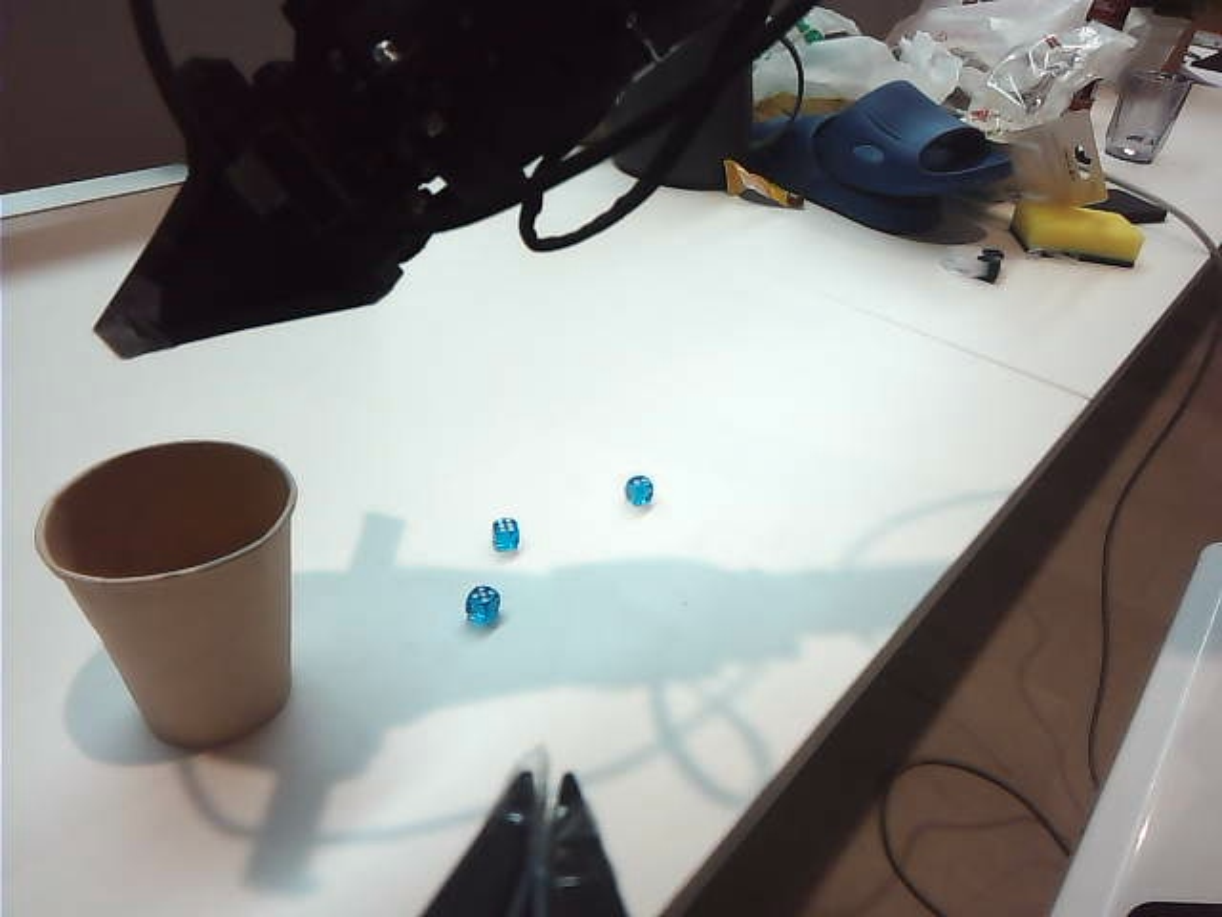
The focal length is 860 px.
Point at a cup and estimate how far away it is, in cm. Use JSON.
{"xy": [172, 583], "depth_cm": 25.8}
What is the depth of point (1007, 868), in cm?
113.0
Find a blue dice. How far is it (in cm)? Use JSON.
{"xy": [506, 537], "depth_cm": 41.8}
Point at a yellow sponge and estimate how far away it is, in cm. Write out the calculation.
Position in the image: (1081, 230)
Edge pixels: (1073, 256), (1081, 209)
Size in pixels = √((1081 − 1073)² + (256 − 209)²) = 48 px
Real size ≈ 4.6 cm
Distance = focal length × real size ÷ size in pixels = 860 × 4.6 ÷ 48 = 82.4 cm
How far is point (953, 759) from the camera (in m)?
1.258
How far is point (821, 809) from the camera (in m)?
1.169
